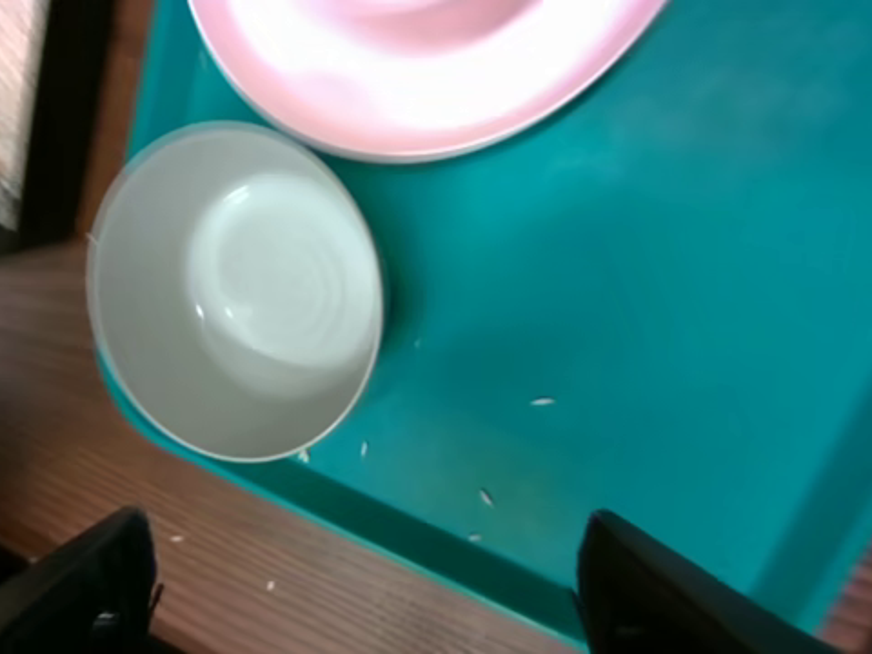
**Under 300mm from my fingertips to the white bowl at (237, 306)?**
yes

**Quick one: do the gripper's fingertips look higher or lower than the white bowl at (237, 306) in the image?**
lower

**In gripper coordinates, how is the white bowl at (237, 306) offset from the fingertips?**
56mm to the left, 28mm down, 164mm forward

